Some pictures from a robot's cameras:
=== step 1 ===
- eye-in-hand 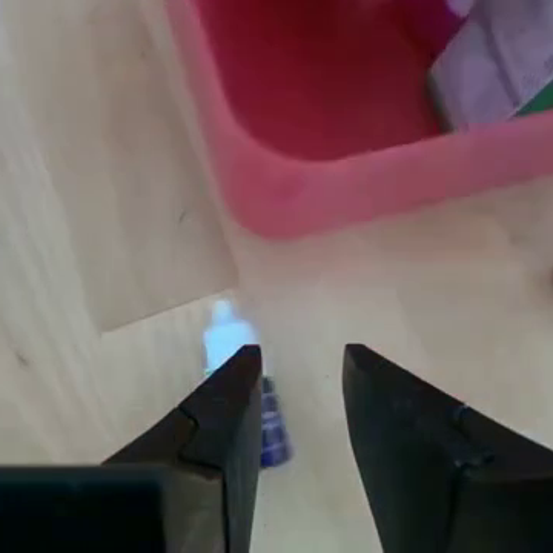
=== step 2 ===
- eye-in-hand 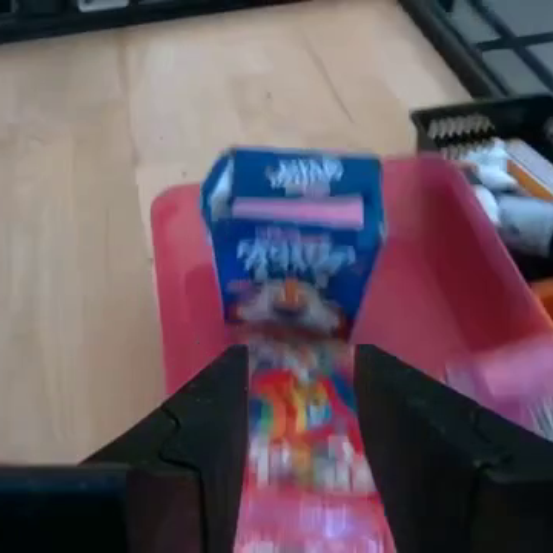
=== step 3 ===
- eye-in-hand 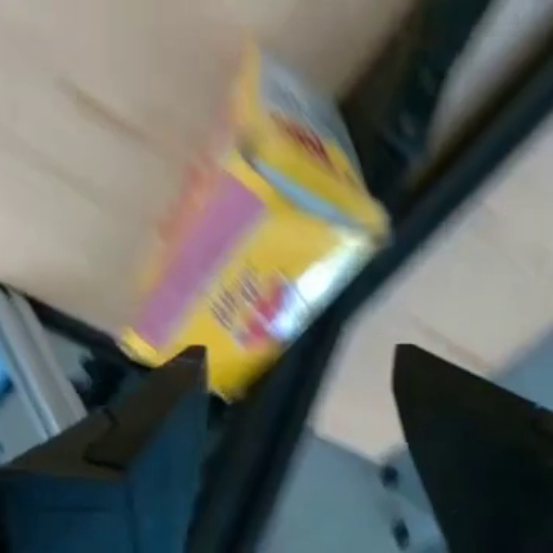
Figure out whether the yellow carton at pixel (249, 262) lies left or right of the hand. left
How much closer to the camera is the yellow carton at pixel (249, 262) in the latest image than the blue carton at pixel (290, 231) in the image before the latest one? 8.7 cm
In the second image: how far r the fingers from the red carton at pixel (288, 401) 11.1 cm
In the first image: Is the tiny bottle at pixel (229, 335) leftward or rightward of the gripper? left
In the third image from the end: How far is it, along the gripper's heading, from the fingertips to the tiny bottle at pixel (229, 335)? 4.5 cm
